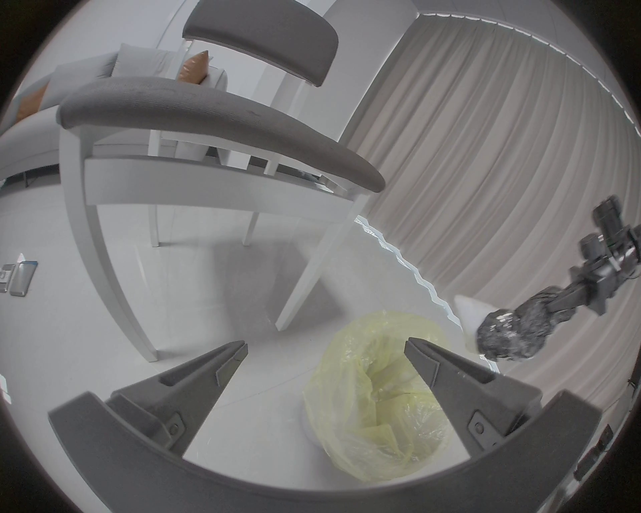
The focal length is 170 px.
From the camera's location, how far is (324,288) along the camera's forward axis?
688 mm

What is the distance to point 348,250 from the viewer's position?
3.451 feet

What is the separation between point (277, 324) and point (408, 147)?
1680mm

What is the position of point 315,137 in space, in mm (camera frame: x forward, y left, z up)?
(139, 6, 112)

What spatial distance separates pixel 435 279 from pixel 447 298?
173 mm

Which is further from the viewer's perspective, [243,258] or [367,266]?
[367,266]

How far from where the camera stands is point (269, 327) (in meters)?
0.45

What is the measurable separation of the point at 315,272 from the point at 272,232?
1.808 feet

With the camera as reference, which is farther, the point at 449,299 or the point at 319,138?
the point at 449,299

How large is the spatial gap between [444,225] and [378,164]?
845 mm

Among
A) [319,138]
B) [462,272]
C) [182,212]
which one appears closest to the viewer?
[319,138]

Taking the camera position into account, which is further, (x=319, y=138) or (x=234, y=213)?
(x=234, y=213)

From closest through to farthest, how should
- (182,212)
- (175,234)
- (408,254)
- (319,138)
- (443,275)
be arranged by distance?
(319,138) < (175,234) < (182,212) < (443,275) < (408,254)

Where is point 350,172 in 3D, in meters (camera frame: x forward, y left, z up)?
(0.180, -0.032, 0.096)

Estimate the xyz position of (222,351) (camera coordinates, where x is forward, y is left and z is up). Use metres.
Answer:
(0.075, 0.051, -0.048)

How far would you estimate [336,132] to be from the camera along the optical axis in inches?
67.73

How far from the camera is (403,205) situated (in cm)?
136.1

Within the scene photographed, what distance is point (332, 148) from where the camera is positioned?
15.2 centimetres

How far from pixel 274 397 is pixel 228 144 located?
1.485 ft

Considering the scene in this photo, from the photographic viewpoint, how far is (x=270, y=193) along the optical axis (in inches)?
6.90

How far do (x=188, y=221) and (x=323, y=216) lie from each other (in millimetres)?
652

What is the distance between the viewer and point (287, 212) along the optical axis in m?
0.21

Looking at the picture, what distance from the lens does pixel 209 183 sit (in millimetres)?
130
